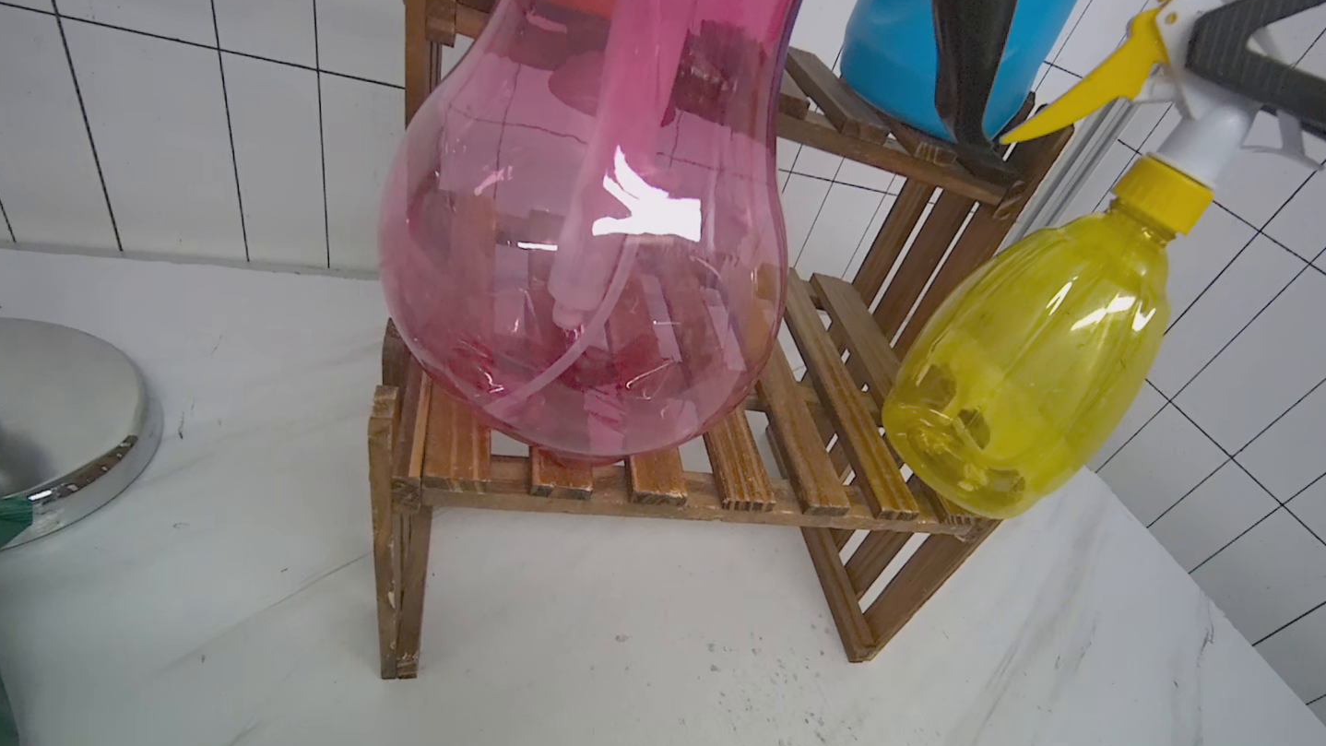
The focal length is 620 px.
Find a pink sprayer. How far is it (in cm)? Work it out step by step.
Location: (584, 261)
Opposite edges: (398, 150), (776, 182)
Size in pixels = √((776 - 398)² + (182 - 150)²) = 379 px
True size ≈ 11.7 cm
Distance from the camera = focal length × true size / size in pixels = 620 × 11.7 / 379 = 19.1 cm
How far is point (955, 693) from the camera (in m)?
0.429
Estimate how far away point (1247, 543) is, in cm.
61.8
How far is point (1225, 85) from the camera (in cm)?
19.2
